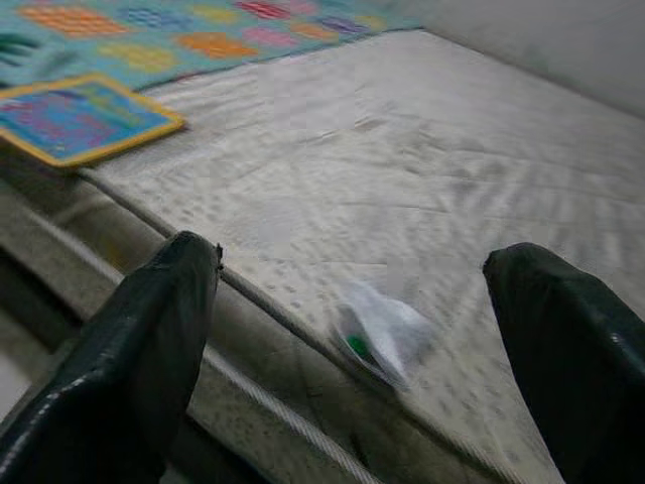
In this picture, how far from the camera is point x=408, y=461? Approx. 0.296 meters.
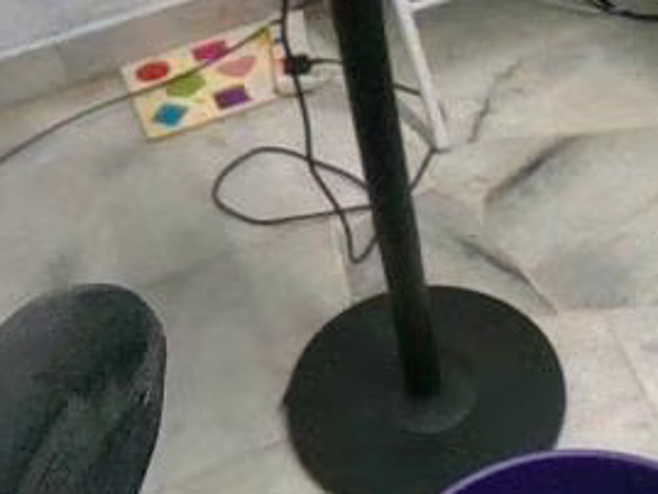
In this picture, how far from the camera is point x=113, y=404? Approx. 0.085 meters.
